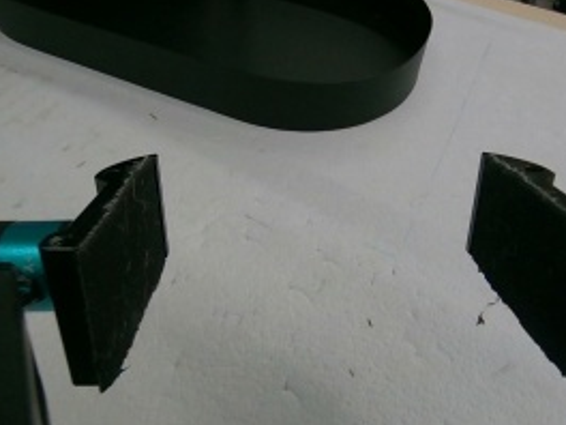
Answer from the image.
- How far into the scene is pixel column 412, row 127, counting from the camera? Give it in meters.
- The camera is 0.249 meters from pixel column 412, row 127.
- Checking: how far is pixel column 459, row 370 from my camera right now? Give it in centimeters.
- Approximately 16.3 centimeters.
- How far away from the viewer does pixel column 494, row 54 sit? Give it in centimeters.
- Approximately 30.3 centimeters.
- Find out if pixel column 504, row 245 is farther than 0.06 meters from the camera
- yes
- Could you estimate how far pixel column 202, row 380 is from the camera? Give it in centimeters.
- 15.5 centimeters from the camera.
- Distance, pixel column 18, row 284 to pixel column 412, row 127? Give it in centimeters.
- About 21.4 centimeters apart.
